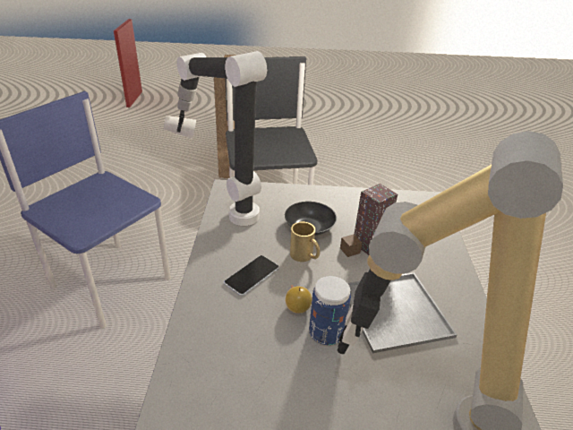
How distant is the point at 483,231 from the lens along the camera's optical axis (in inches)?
105.10

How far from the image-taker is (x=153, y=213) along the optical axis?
8.767 ft

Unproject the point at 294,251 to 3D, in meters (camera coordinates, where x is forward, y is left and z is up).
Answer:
(1.286, -0.021, -0.100)

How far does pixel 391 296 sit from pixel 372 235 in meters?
0.181

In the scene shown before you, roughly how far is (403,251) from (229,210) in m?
0.784

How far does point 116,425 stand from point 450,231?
147.2 cm

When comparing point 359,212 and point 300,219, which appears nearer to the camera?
point 359,212

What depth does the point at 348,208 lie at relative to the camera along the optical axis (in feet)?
4.976

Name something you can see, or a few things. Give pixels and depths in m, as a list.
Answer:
- tray [405, 316]: 1.150 m
- box [372, 212]: 1.258 m
- cube [350, 245]: 1.299 m
- jar [329, 309]: 0.996 m

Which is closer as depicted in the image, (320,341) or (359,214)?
(320,341)

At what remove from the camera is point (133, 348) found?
191.2cm

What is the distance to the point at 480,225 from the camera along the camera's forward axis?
8.911 ft

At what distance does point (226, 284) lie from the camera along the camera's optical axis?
47.35 inches

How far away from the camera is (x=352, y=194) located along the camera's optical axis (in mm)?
1581

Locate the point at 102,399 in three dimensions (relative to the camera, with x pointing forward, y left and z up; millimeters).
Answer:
(1721, 693, -697)

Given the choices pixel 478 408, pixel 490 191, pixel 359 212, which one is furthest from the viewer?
pixel 359 212

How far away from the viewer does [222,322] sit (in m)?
1.110

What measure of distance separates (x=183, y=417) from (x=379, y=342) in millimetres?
465
